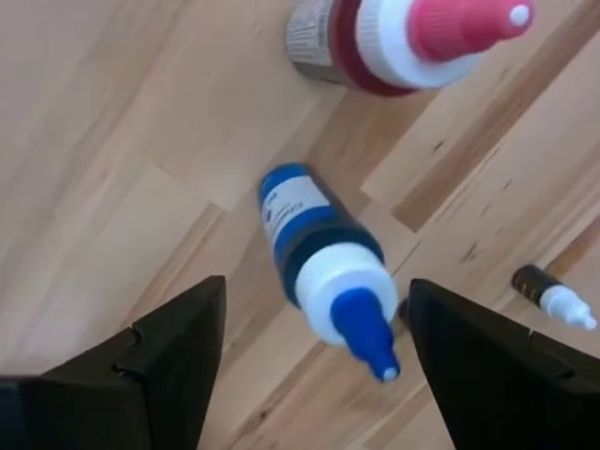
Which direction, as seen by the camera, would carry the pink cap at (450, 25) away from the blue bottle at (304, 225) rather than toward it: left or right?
Right
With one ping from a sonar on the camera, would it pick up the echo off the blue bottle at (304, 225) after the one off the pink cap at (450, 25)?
Yes
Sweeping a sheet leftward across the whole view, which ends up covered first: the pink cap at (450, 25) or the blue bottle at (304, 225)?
The pink cap
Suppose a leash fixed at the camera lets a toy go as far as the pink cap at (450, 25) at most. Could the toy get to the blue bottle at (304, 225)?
No
